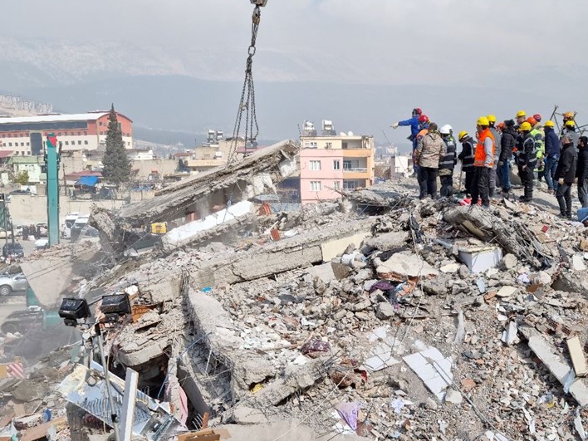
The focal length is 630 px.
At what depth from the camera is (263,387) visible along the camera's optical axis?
259 inches

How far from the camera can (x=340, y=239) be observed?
10.3 m

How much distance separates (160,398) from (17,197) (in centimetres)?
3684

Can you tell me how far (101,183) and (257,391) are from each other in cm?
4998

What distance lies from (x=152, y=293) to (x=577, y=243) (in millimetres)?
6153

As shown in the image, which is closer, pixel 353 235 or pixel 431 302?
pixel 431 302

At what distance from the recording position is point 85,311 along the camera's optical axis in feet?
16.3

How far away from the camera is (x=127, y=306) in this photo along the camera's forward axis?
5.39 meters

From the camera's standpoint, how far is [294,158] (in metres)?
13.5

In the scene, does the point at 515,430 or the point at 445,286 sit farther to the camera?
the point at 445,286

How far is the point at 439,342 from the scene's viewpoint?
712cm

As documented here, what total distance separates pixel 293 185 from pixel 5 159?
23.1 metres

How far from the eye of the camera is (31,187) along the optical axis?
4460 cm

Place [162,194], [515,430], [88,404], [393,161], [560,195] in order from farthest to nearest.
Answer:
1. [393,161]
2. [162,194]
3. [560,195]
4. [88,404]
5. [515,430]

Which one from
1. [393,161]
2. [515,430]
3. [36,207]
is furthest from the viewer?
[36,207]

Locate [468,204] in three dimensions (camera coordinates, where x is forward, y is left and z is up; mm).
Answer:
(9332, -2652, 237)

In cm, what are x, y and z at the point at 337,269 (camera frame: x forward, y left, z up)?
(931, -65, -72)

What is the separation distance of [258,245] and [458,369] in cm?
544

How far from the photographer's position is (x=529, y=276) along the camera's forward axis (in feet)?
25.7

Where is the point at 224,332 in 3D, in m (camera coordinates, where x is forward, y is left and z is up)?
(7.72, 0.81, -1.34)

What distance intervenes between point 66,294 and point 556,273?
417 inches

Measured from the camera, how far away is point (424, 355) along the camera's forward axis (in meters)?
6.92
